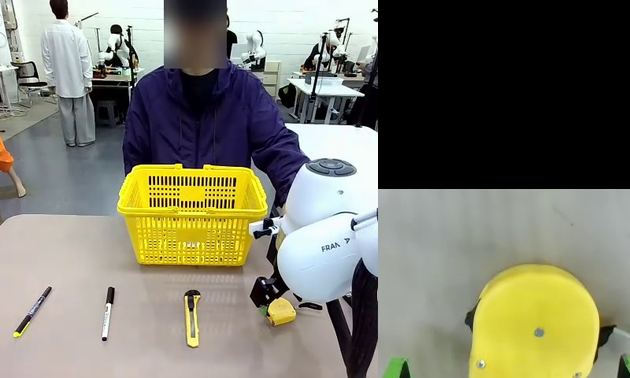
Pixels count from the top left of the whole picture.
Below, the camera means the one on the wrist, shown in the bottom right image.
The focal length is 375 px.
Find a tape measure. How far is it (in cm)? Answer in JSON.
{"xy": [533, 326], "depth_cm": 16.4}
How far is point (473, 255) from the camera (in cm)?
17.9
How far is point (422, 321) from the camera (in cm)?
18.5
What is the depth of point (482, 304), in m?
0.163
